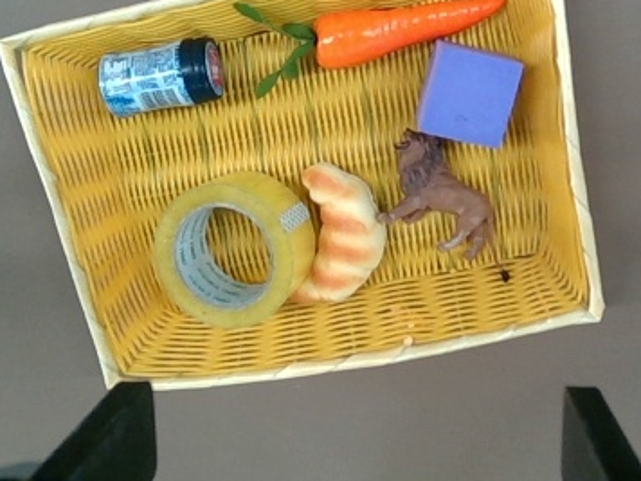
To widen the gap between the tape and the striped croissant toy by nudging only the striped croissant toy, which side of the striped croissant toy do you touch, right or left, in the camera's view? Answer: left
Using pixel coordinates with the origin at the top-left corner, does the tape have a larger x value than the striped croissant toy? Answer: no
